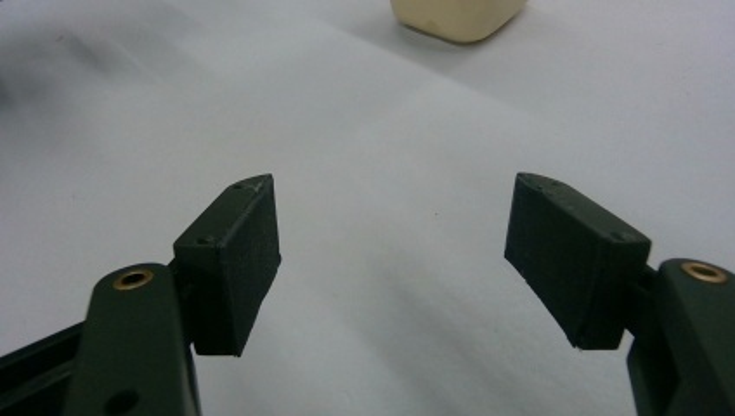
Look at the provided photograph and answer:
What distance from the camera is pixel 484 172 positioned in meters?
0.191

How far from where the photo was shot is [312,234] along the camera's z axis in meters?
0.182

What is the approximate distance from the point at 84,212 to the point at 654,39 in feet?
1.174

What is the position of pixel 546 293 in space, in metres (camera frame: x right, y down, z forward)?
(0.042, 0.020, 0.089)

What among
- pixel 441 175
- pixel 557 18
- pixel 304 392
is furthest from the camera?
pixel 557 18

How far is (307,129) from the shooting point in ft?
0.746

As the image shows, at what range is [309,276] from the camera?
169 mm

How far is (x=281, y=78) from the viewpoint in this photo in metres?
0.261

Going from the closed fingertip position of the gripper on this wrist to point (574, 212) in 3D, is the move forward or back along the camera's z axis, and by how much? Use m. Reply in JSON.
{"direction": "back", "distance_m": 0.032}

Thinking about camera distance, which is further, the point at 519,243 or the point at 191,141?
the point at 191,141

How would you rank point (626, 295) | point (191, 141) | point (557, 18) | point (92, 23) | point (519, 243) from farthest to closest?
1. point (92, 23)
2. point (557, 18)
3. point (191, 141)
4. point (519, 243)
5. point (626, 295)

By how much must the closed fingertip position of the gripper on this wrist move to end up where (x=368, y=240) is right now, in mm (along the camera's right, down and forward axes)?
(-8, 9, 64)

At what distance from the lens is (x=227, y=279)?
0.073 metres

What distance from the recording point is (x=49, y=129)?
26.3 centimetres

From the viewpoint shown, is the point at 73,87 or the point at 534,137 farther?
the point at 73,87

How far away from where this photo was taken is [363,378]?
14.1 cm

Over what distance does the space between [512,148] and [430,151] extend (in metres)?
0.042

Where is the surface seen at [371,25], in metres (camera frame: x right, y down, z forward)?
(0.004, -0.140, 0.288)

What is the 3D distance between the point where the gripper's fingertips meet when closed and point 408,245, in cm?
6.1

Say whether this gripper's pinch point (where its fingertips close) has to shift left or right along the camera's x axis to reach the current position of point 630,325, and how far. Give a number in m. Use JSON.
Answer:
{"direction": "right", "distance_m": 0.042}

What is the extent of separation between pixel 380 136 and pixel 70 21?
1.157 ft

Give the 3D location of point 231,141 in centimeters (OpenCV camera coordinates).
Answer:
(-8.3, -4.1, 23.0)

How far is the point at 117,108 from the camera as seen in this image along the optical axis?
26.6 cm

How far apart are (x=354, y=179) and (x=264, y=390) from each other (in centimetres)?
10.7

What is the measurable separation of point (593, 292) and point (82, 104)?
33.6 cm

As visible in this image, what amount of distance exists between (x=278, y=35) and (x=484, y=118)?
0.182 meters
